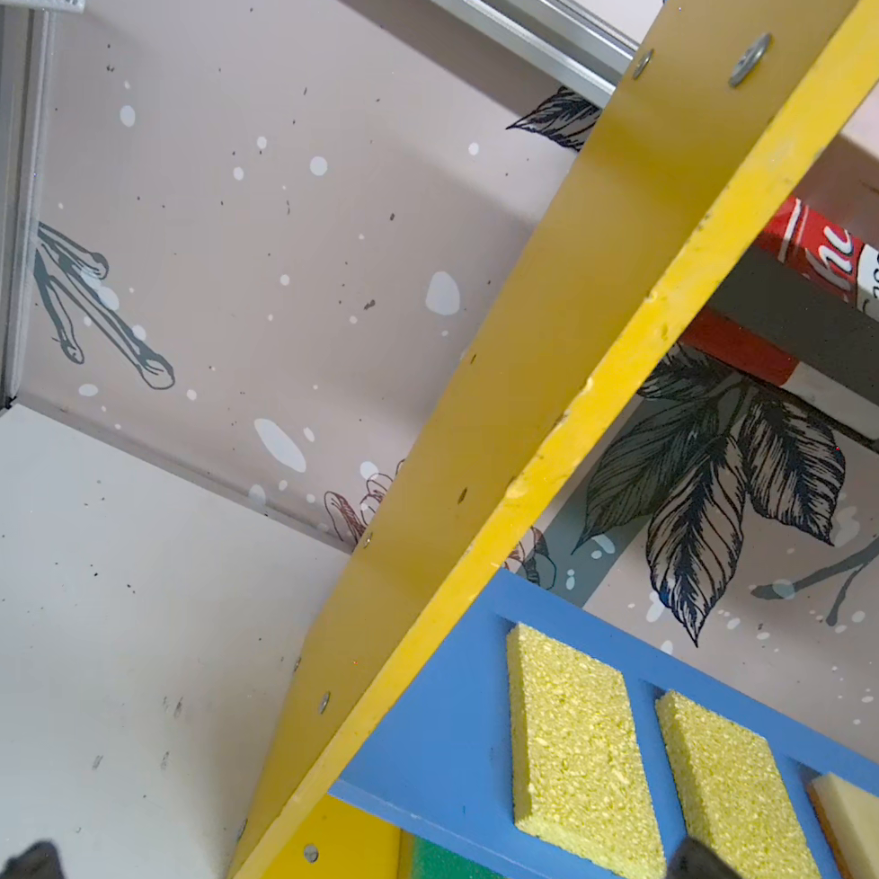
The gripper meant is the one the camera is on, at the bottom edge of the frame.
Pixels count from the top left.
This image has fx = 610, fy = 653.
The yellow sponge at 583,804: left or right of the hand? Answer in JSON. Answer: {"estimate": "right"}
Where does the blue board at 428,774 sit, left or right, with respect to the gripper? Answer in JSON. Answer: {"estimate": "right"}
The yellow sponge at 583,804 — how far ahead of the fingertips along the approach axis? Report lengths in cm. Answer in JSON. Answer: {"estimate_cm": 14.3}
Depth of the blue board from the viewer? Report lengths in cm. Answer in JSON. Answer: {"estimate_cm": 28.8}
